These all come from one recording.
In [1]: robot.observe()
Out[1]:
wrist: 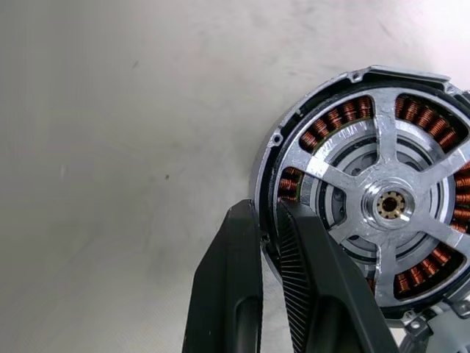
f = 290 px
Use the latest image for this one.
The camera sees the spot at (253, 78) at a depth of twelve centimetres.
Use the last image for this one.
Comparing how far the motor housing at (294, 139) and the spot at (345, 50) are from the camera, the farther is the spot at (345, 50).
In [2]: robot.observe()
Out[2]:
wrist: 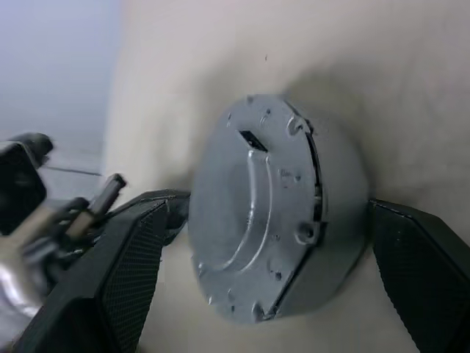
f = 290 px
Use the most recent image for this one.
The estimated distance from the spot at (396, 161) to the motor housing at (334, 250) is four centimetres.
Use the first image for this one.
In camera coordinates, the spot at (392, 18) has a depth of thirteen centimetres.
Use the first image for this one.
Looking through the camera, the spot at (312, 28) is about twelve centimetres away.
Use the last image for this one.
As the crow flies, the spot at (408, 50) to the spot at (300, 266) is eight centimetres.
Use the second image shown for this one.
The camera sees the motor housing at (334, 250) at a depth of nine centimetres.
